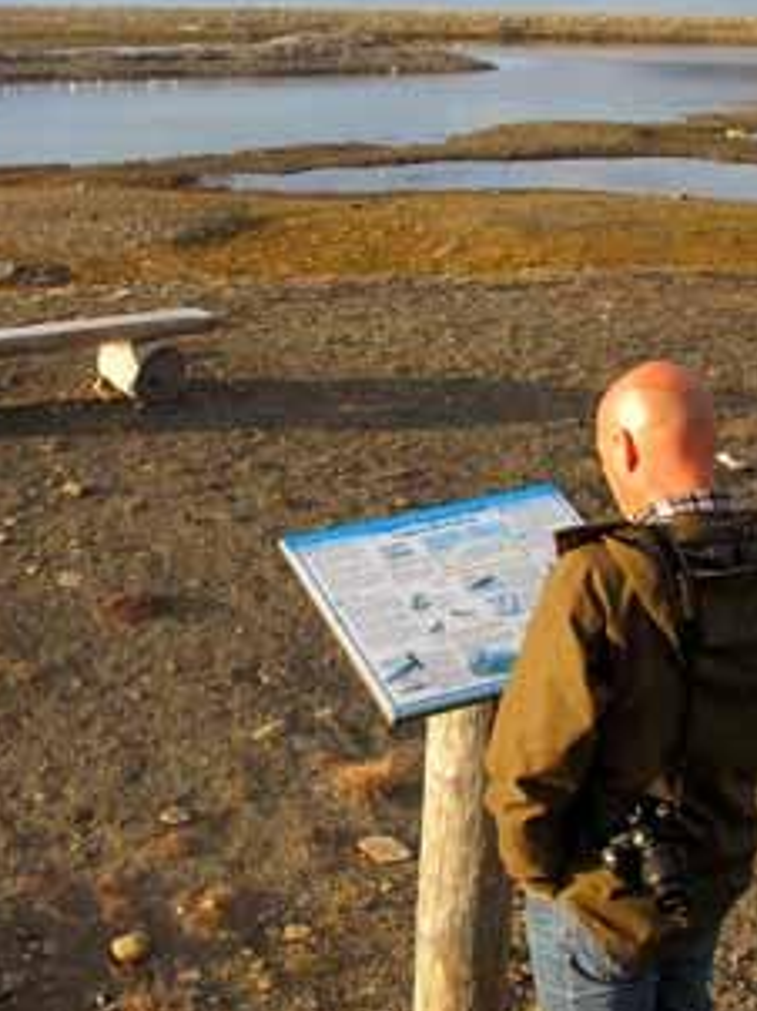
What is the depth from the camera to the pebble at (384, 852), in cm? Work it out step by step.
Edges: (356, 850), (411, 850)
Physical size across the view ≈ 20.7 cm
Size in the image = 411 − 356 = 55 px
Focal length ≈ 1400 px
Distance = focal length × physical size ÷ size in the image = 1400 × 20.7 ÷ 55 = 526.9 cm
